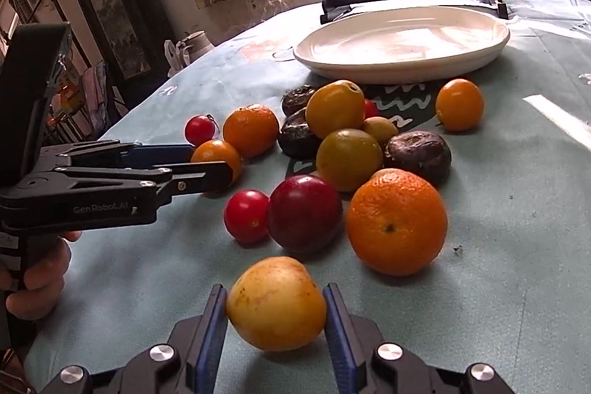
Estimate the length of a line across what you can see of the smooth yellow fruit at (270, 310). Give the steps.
True span ≈ 3.3 cm
Opposite edges: (237, 333), (314, 282)
Span in the image = √((314 − 237)² + (333 − 282)²) = 92 px
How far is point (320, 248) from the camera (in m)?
0.16
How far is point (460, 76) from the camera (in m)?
0.23
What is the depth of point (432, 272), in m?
0.13
